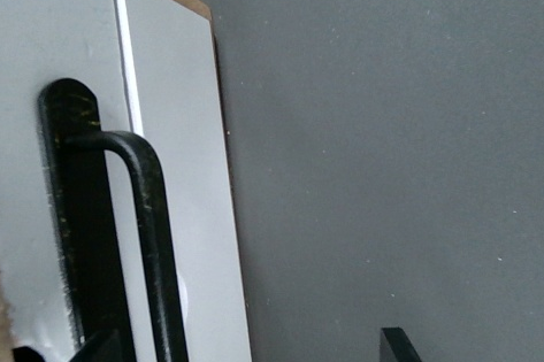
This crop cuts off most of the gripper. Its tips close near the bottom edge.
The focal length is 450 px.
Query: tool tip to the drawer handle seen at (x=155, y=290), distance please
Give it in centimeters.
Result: 4.4 centimeters away.
